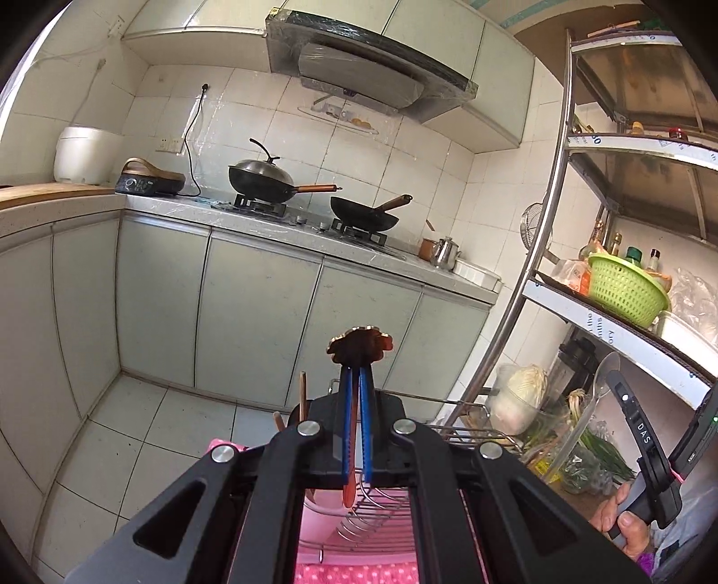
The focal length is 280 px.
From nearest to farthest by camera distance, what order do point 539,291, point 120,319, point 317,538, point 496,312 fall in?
point 317,538, point 539,291, point 120,319, point 496,312

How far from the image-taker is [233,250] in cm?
83.9

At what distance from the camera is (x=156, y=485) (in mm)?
559

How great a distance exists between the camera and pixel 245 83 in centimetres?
103.2

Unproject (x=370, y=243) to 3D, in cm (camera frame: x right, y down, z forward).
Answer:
(6.1, -25.8, 115.6)

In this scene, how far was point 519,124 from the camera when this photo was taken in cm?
101.3

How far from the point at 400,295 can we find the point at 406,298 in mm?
27

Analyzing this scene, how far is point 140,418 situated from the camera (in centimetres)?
76.0

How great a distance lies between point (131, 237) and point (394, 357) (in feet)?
3.743

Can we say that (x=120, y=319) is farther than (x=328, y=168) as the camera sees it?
No

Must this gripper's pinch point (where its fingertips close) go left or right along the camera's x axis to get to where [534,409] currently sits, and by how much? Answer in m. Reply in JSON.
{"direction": "right", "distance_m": 0.409}

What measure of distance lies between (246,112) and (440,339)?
4.884 ft

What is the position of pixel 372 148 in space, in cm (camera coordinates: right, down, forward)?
(8.8, -84.3, 133.1)

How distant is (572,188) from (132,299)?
177.2 centimetres

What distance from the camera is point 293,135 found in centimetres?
121.4

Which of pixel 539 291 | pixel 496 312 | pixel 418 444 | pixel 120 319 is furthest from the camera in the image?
pixel 496 312

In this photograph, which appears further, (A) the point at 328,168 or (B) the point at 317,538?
(A) the point at 328,168

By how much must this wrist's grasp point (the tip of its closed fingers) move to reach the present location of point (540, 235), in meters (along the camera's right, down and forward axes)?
(0.435, -0.198, 0.401)

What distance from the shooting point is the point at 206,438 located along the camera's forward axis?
844 mm

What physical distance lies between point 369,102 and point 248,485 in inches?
63.67

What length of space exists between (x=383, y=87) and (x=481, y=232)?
2.968 ft

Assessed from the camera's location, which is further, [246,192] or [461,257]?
[461,257]

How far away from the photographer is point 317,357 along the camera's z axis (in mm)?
1054

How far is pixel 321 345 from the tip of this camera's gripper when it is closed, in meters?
0.925

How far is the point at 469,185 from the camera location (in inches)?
58.17

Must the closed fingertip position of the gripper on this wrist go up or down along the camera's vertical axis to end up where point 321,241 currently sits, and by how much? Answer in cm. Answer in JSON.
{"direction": "up", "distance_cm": 24.0}

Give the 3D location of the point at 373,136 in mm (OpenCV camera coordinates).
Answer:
(93, -913, 1304)
